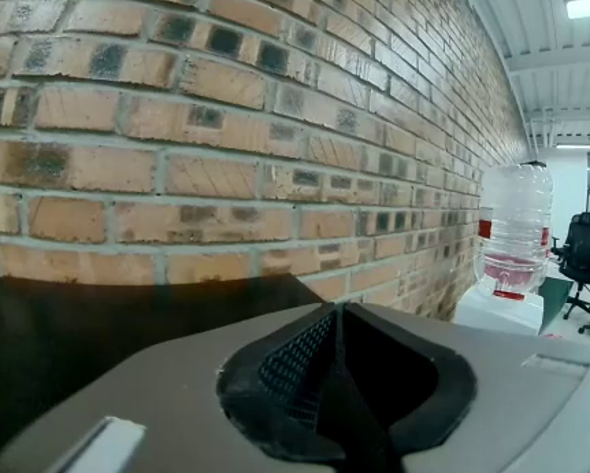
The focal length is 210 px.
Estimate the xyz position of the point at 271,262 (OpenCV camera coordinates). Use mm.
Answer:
(-35, 39, 318)

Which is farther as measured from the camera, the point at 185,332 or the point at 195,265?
the point at 195,265

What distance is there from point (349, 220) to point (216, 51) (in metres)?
0.337

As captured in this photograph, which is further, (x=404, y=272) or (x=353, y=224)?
(x=404, y=272)

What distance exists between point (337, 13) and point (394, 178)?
1.189ft

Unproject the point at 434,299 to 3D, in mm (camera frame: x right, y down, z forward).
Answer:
(487, 249, 645)

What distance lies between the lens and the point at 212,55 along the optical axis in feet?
0.660

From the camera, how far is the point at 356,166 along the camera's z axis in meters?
0.345

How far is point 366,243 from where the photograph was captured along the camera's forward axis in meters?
0.402

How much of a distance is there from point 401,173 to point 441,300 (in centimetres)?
58.7

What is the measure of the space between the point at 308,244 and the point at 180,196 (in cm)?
19.9

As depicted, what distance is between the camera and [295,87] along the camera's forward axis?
259mm

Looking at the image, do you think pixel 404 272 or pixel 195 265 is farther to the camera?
pixel 404 272

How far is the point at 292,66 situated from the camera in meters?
0.246

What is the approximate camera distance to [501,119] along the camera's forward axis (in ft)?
2.713

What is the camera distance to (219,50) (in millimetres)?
201

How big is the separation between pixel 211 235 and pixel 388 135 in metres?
0.374

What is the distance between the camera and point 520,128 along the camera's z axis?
1395 mm

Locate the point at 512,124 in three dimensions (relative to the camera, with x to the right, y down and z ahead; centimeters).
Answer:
(197.2, -94.8, 106.1)

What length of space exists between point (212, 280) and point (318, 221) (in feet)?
0.589

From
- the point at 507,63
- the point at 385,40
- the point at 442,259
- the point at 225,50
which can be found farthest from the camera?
the point at 507,63

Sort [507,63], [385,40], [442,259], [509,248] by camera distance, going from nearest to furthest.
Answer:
[385,40] < [509,248] < [442,259] < [507,63]

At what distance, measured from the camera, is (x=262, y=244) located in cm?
30.4
